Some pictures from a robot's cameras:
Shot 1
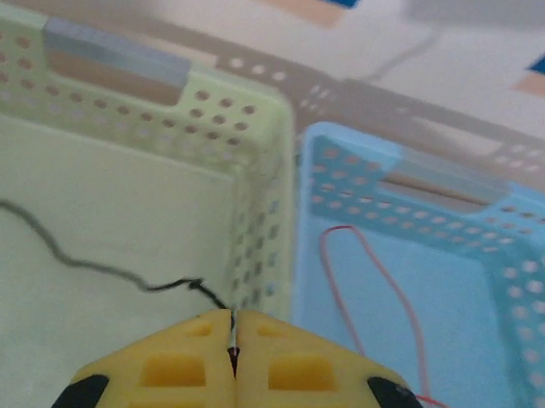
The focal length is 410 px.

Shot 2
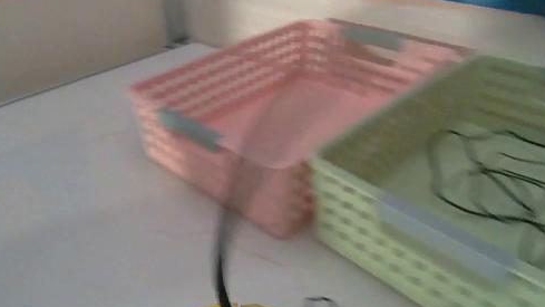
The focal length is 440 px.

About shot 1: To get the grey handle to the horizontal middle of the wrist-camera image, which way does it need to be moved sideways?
Right.
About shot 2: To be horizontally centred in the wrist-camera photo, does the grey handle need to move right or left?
Left.
